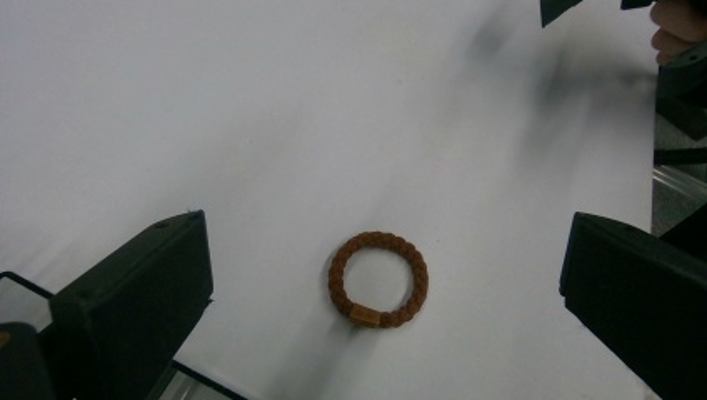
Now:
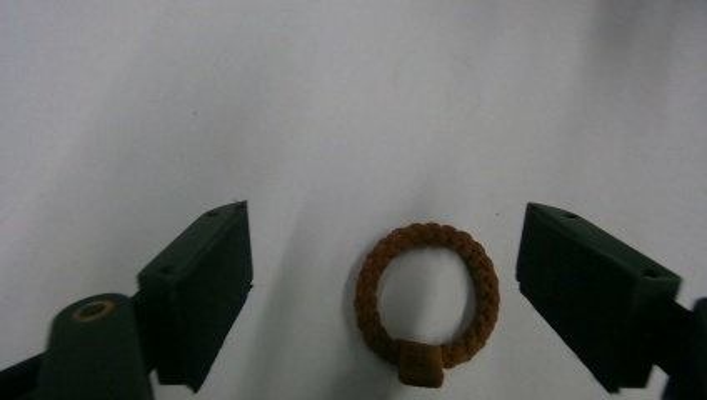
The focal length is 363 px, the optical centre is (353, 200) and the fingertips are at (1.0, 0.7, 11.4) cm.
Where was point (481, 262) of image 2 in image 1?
[418, 263]
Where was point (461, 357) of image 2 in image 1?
[393, 320]
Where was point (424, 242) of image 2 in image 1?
[377, 244]
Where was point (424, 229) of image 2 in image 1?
[379, 236]
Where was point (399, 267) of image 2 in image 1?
[360, 258]
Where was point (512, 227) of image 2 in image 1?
[448, 251]
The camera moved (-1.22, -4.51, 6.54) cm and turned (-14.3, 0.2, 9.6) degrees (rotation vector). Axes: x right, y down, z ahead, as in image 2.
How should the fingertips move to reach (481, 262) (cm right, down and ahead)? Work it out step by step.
Match in image 1: (418, 263)
Lens distortion: small
Without the rotation = (418, 263) rotated by (14.3, -0.2, -9.6) degrees = (418, 161)
Parallax in y = 161 - 262 = -101 px
Pixels from centre = 161 - 200 = -39 px
Depth = (focal length · move down - pixels from centre · move ahead) / parallax = (363 · (-4.51) - (-39) · 6.54) / (-101) = (-1637.13 - (-255.06)) / (-101) = -1382.07 / (-101) = 13.7 cm
Right of the camera = (x - centre x) · depth / focal length = (481 - 353) · 13.7 / 363 = 4.8 cm
Down from the camera = (y - centre y) · depth / focal length = (262 - 200) · 13.7 / 363 = 2.3 cm
From the fingertips = (right, down, depth) - fingertips = (4.8, 2.3, 13.7) - (1.0, 0.7, 11.4) = (3.8, 1.6, 2.3) cm
Between the fingers? no
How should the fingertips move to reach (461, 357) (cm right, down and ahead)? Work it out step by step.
Match in image 1: (393, 320)
Lens distortion: small
Without the rotation = (393, 320) rotated by (14.3, -0.2, -9.6) degrees = (401, 218)
Parallax in y = 218 - 357 = -139 px
Pixels from centre = 218 - 200 = 18 px
Depth = (focal length · move down - pixels from centre · move ahead) / parallax = (363 · (-4.51) - 18 · 6.54) / (-139) = (-1637.13 - 117.72) / (-139) = -1754.85 / (-139) = 12.6 cm
Right of the camera = (x - centre x) · depth / focal length = (461 - 353) · 12.6 / 363 = 3.7 cm
Down from the camera = (y - centre y) · depth / focal length = (357 - 200) · 12.6 / 363 = 5.4 cm
From the fingertips = (right, down, depth) - fingertips = (3.7, 5.4, 12.6) - (1.0, 0.7, 11.4) = (2.7, 4.7, 1.2) cm
Between the fingers? no
